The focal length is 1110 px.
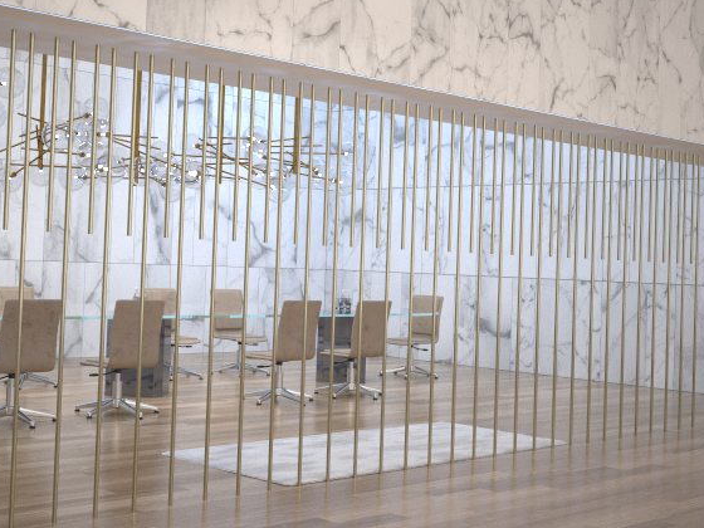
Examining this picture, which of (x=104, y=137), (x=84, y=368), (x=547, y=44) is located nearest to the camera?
(x=547, y=44)

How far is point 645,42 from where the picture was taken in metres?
9.00

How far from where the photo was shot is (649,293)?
537 inches

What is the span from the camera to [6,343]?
8518mm

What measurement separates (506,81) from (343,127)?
9.81m

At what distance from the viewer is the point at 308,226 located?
22.3ft

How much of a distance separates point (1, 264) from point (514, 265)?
21.9 feet

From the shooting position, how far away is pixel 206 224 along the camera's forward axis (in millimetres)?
15932

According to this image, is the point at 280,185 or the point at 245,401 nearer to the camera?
the point at 280,185

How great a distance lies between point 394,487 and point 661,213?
7.74 meters

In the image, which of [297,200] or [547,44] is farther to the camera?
[547,44]

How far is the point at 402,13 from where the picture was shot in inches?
274

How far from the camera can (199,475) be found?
22.9 ft

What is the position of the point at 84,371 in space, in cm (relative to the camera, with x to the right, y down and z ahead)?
(-309, 124, 1283)

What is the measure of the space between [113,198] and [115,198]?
18mm

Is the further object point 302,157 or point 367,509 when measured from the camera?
point 302,157

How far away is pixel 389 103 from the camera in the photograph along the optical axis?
25.8 ft

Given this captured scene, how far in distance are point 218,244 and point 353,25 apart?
9695mm

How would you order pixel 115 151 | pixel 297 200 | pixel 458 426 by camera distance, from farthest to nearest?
pixel 115 151 → pixel 458 426 → pixel 297 200

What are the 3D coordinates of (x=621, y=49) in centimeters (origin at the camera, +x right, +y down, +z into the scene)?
(210, -168, 875)

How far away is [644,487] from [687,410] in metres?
4.46

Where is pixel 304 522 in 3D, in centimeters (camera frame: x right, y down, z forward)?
(-25, 135, 588)

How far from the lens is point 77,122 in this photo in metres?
10.7
